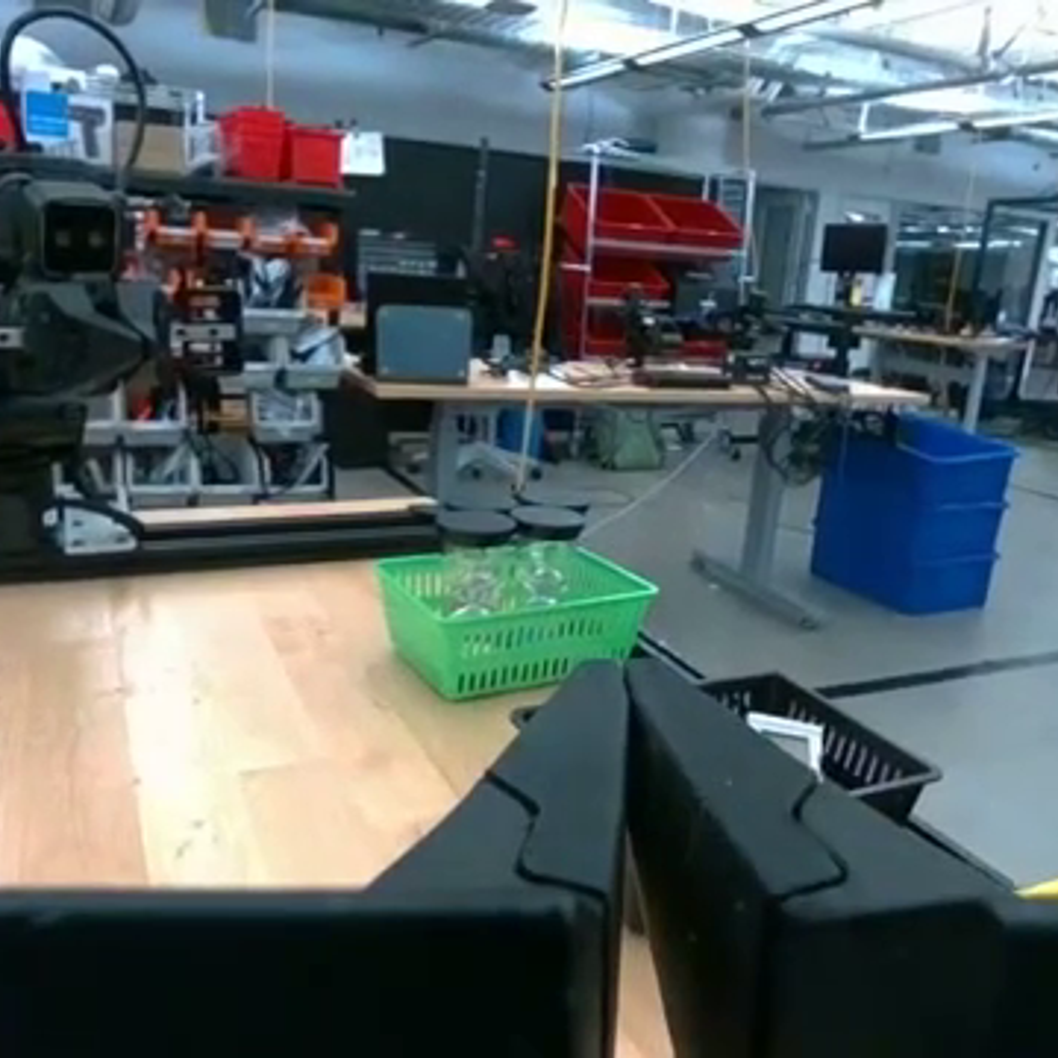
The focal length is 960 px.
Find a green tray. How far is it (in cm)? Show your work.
Pixel: (504, 650)
Opposite edges: (389, 630), (641, 616)
Size in the image = sqrt((641 - 389)^2 + (630 - 616)^2) = 252 px
True size: about 15.8 cm
Depth = focal length * true size / size in the image = 960 * 15.8 / 252 = 60.2 cm
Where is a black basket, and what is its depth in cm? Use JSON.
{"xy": [868, 765], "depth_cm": 43.3}
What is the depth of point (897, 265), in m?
5.485
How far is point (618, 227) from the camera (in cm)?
482.9
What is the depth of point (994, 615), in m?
3.244
